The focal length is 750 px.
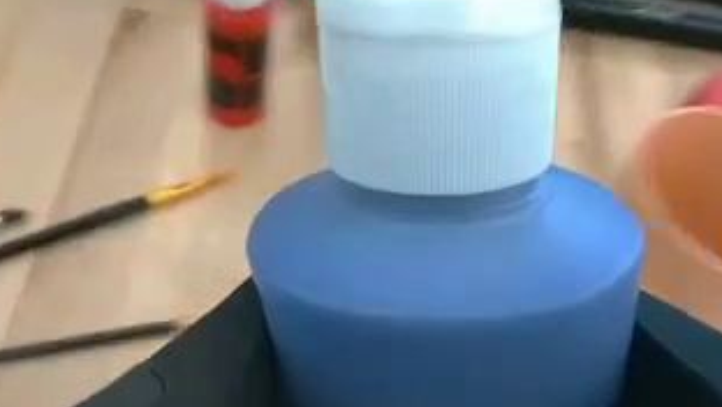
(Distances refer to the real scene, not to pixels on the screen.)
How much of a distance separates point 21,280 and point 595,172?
0.994 ft

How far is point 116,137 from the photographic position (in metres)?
0.388

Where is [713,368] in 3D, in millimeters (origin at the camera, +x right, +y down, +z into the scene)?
(35, 16, 73)

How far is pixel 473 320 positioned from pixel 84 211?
1.045ft

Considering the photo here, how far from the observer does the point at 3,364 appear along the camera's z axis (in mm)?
310

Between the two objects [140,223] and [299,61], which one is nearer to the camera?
[140,223]

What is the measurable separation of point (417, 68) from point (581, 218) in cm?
2.6

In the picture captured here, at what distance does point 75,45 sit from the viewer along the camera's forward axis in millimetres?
423

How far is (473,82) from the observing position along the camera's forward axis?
0.076m

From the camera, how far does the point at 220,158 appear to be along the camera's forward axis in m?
0.390

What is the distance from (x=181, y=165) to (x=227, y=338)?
1.028 feet

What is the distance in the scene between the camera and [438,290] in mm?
75

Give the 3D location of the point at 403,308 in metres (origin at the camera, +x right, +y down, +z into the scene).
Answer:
(0.004, 0.010, 0.074)

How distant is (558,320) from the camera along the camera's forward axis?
0.246 feet

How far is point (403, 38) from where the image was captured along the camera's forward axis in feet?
0.244

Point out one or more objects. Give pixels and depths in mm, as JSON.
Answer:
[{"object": "white-capped blue plastic paint bottle", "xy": [445, 317], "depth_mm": 73}]

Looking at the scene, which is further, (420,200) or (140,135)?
(140,135)
